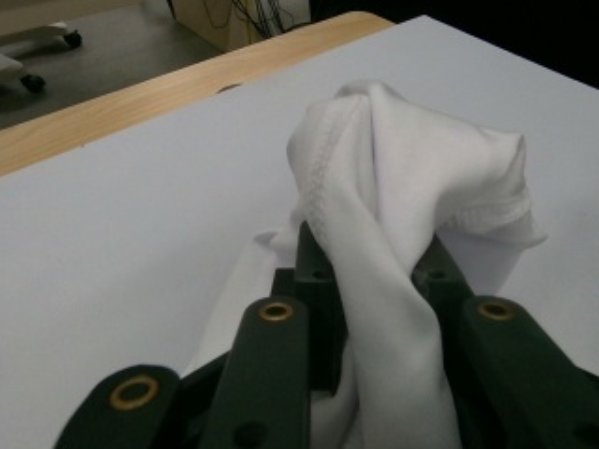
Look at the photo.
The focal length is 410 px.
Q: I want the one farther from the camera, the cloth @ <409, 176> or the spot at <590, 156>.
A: spot at <590, 156>
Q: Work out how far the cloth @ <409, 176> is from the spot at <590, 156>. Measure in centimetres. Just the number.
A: 28
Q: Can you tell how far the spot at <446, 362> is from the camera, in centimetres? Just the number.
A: 8
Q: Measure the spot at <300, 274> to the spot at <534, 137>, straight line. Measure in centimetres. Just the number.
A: 31
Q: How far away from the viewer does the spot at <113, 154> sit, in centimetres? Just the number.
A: 30
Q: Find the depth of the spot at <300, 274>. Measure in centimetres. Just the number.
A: 9
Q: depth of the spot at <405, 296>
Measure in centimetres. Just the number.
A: 8
